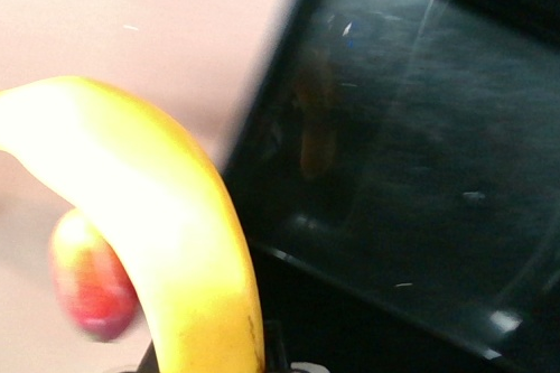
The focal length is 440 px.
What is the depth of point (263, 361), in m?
0.123
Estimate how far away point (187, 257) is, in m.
0.113
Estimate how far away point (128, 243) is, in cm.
11.3
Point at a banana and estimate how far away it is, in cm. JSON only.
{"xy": [167, 255], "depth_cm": 11.2}
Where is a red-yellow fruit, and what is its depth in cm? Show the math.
Position in the image: (92, 283)
Edge pixels: (57, 224), (118, 335)
Size in pixels = sqrt((118 - 57)^2 + (335 - 224)^2) = 127 px
Physical size ≈ 10.5 cm
Depth = focal length * physical size / size in pixels = 440 * 10.5 / 127 = 36.4 cm
